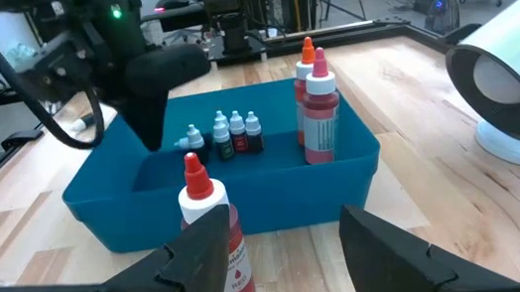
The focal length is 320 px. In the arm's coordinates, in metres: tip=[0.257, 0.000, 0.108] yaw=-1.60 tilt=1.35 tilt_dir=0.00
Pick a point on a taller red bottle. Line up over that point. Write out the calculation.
Taller red bottle: pixel (203, 194)
Going straight down, the gripper lands: below the picture
Gap right in the picture: about -0.042 m
Gap up in the picture: about 0.056 m
Picture right, in the arm's axes = (cos(yaw), sin(yaw)) = (cos(-1.60), sin(-1.60)) = (-0.029, -1.000)
Picture up, in the arm's axes = (-sin(yaw), cos(yaw)) = (1.000, -0.029)
Move = gap right * picture right + gap up * picture up = -0.042 * (-0.029, -1.000) + 0.056 * (1.000, -0.029) = (0.057, 0.040) m
Goal = tip + move = (0.257, 0.000) + (0.057, 0.040) = (0.314, 0.040) m
Distance to move = sqrt(0.057^2 + 0.040^2) = 0.070 m
Lined up before moving (within 0.02 m)? 0.070 >= 0.02, so no
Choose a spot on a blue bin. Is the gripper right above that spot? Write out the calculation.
Blue bin: pixel (289, 194)
Going straight down, the gripper lands: below the picture
Gap right in the picture: about 0.007 m
Gap up in the picture: about 0.116 m
Picture right, in the arm's axes = (cos(yaw), sin(yaw)) = (cos(-1.60), sin(-1.60)) = (-0.029, -1.000)
Picture up, in the arm's axes = (-sin(yaw), cos(yaw)) = (1.000, -0.029)
Move = gap right * picture right + gap up * picture up = 0.007 * (-0.029, -1.000) + 0.116 * (1.000, -0.029) = (0.116, -0.010) m
Goal = tip + move = (0.257, 0.000) + (0.116, -0.010) = (0.373, -0.010) m
Distance to move = sqrt(0.116^2 + (-0.010)^2) = 0.116 m
Lined up (within 0.02 m)? 0.116 >= 0.02, so no
